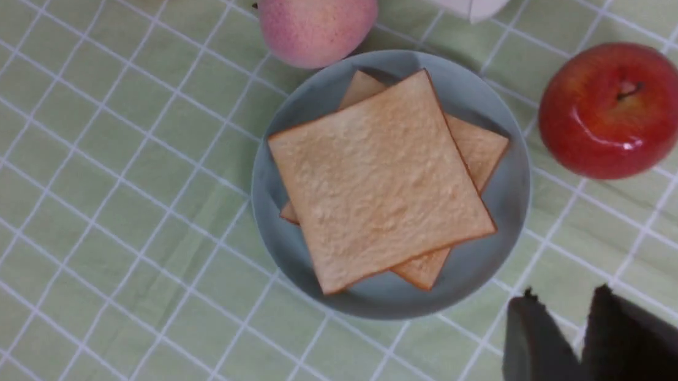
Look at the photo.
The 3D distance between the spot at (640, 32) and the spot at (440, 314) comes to nine inches.
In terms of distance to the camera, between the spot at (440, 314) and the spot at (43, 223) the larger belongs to the spot at (43, 223).
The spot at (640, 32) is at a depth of fifteen inches.
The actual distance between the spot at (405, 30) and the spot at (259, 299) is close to nine inches.
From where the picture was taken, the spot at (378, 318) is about fourteen inches away.
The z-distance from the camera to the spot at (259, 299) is sixteen inches.
